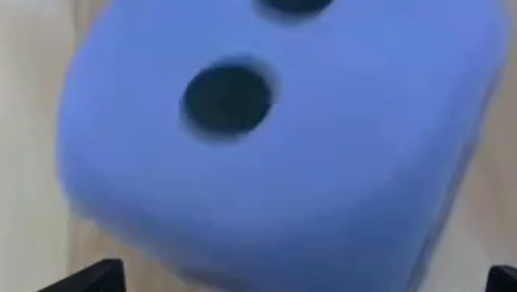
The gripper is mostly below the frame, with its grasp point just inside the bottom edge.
Input: alignment move for the die at pixel column 276, row 121?
A: left by 0.3 inches; up by 1.5 inches B: left by 0.3 inches; down by 1.5 inches
Output: A
